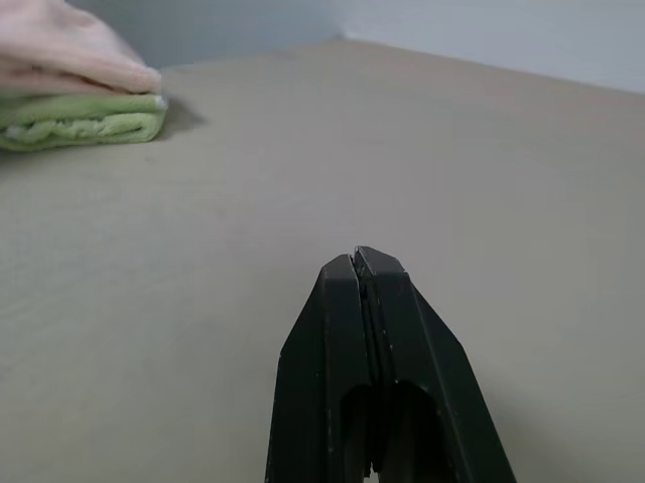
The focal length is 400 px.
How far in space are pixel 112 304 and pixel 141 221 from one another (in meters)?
0.08

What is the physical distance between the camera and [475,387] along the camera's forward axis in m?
0.06

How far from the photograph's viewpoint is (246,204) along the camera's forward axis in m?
0.29

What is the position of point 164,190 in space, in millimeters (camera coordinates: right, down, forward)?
(-121, -39, 313)

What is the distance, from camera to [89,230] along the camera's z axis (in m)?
0.27

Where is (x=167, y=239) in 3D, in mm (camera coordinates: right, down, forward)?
(-98, 0, 258)

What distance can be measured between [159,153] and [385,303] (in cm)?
35.5

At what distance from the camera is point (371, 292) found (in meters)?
0.07

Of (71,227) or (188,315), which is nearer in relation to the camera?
(188,315)

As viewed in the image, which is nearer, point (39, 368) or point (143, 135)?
point (39, 368)

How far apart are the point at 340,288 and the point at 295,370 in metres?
0.02

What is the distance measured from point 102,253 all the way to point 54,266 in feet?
0.09

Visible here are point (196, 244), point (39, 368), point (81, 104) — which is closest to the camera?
point (39, 368)

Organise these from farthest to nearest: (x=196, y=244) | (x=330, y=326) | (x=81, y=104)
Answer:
(x=81, y=104)
(x=196, y=244)
(x=330, y=326)

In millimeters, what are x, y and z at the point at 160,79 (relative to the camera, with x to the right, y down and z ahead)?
(-157, -161, 394)

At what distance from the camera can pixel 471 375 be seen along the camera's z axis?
0.06m

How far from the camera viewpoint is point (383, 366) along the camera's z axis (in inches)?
2.41

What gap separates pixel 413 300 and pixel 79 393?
0.17 m

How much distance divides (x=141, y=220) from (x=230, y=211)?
0.202 feet

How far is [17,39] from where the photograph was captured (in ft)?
1.14

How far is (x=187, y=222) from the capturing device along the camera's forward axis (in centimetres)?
27.4

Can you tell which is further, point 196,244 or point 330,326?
point 196,244

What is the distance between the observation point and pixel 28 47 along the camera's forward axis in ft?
1.13
